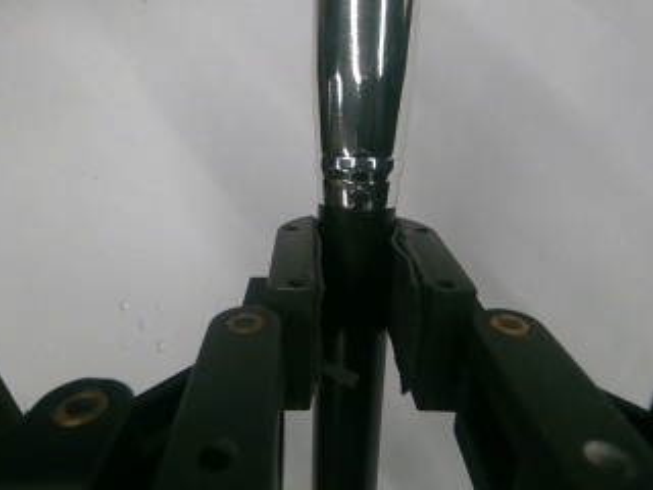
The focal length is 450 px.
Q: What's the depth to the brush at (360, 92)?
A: 0.077 m
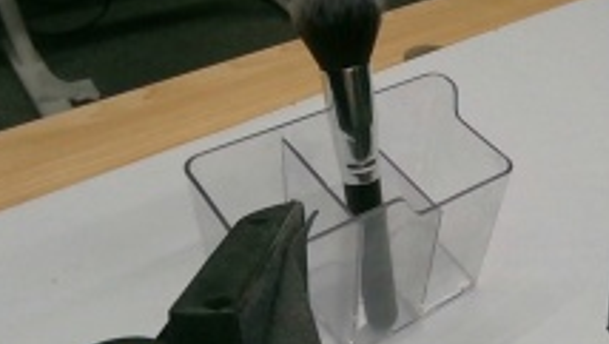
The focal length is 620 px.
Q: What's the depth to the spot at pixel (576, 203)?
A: 0.367 m
